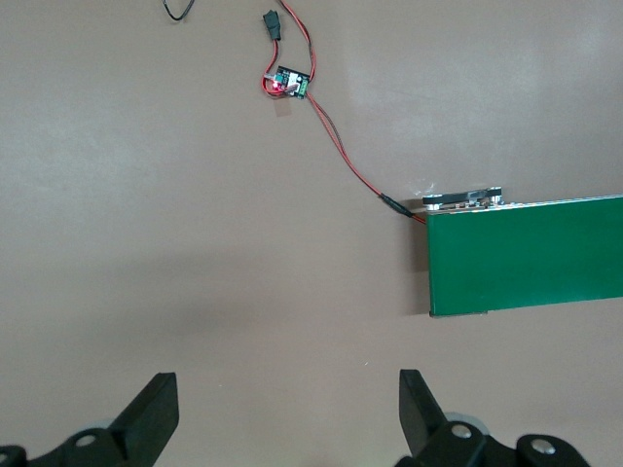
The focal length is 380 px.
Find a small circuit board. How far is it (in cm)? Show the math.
Location: (290, 80)
Endpoints: (274, 77), (307, 88)
Apparent size = √((307 - 274)² + (88 - 77)²) = 35 px
Physical size ≈ 5.1 cm
Depth = focal length · physical size / apparent size = 380 · 5.1 / 35 = 55.4 cm
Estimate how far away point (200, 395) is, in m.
0.64
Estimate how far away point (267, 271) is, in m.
0.61
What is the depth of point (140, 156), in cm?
57.9
